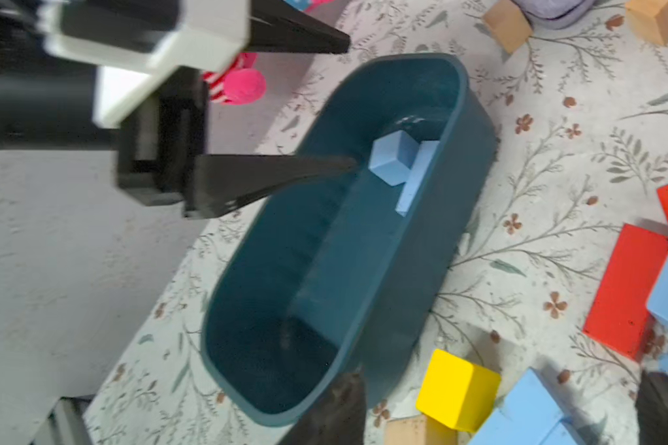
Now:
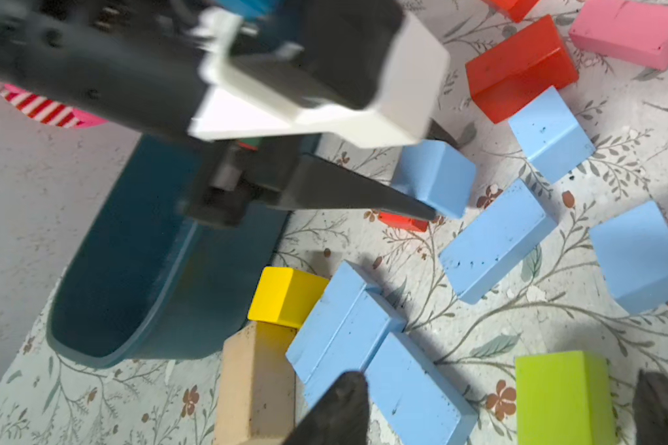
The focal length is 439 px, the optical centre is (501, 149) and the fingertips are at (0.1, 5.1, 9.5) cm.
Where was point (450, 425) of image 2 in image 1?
out of view
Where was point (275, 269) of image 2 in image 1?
[449, 356]
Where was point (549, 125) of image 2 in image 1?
out of view
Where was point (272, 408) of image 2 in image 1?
out of view
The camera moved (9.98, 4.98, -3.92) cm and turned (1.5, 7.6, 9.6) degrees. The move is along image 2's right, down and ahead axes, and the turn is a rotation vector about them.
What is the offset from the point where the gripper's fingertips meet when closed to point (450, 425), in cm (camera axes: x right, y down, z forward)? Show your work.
Match in image 1: out of view, so can't triangulate
Depth by eye ≈ 19.4 cm
Right of the camera ≈ -2.3 cm
Down from the camera ≈ 11.4 cm
From the fingertips = (right, down, depth) - fingertips = (-2.3, 11.4, 19.4) - (0.1, 5.1, 9.5) = (-2.4, 6.3, 9.9) cm
Is that point where the fingertips would close? no
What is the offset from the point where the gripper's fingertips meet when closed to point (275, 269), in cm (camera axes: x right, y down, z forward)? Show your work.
Match in image 1: (449, 356)
Lens distortion: small
With the camera's turn undone = (449, 356) rotated by (-1.5, -7.6, -9.6) degrees = (426, 385)
Parallax in x = 426 - 275 = 151 px
Pixels from centre = 426 - 501 = -75 px
Depth = (focal length · move right - pixels from centre · move ahead) / parallax = (439 · 9.98 - (-75) · (-3.92)) / 151 = (4381.22 - 294) / 151 = 4087.22 / 151 = 27.1 cm
Right of the camera ≈ -14.0 cm
Down from the camera ≈ 6.9 cm
From the fingertips = (right, down, depth) - fingertips = (-14.0, 6.9, 27.1) - (0.1, 5.1, 9.5) = (-14.1, 1.8, 17.6) cm
Is that point where the fingertips would close? no
